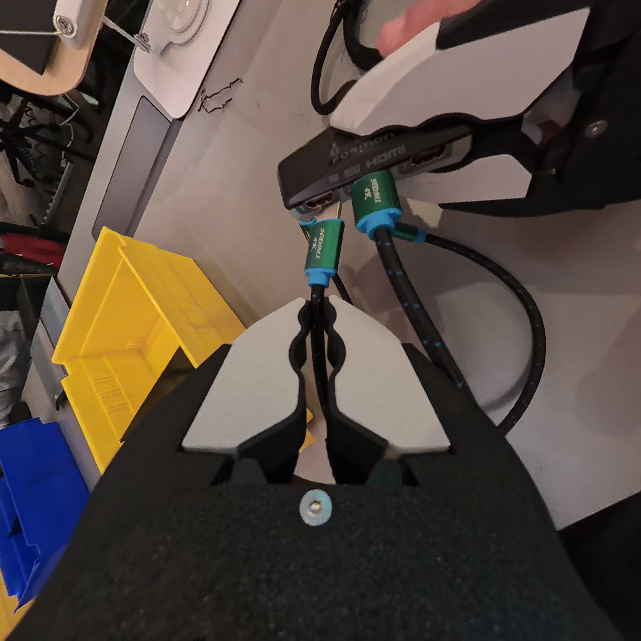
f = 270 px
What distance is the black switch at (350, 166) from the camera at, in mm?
127mm
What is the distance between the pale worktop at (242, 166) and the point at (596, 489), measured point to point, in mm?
431mm
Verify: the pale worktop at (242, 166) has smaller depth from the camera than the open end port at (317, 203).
No
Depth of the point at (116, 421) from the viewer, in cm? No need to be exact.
34cm
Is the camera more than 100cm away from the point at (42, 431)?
No
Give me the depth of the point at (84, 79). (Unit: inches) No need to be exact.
68in
